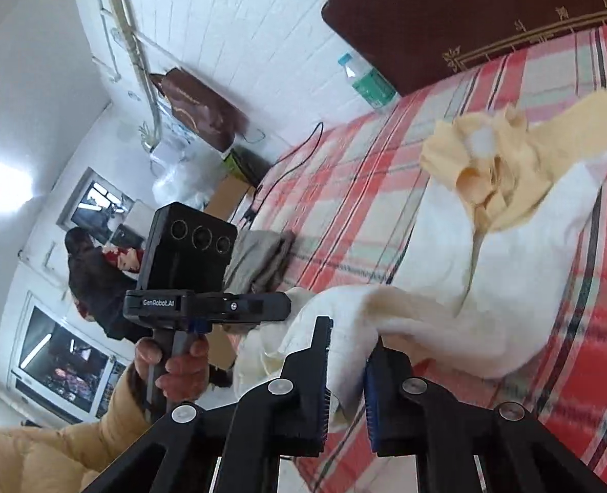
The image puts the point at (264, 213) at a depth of 93 cm.
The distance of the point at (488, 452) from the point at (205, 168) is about 153 cm.
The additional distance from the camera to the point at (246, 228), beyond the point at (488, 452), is 97 cm.
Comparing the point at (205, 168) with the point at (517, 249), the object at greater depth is the point at (205, 168).
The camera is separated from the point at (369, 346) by 10 cm.
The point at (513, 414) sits 6 cm from the camera.
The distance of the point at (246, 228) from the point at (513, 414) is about 100 cm.
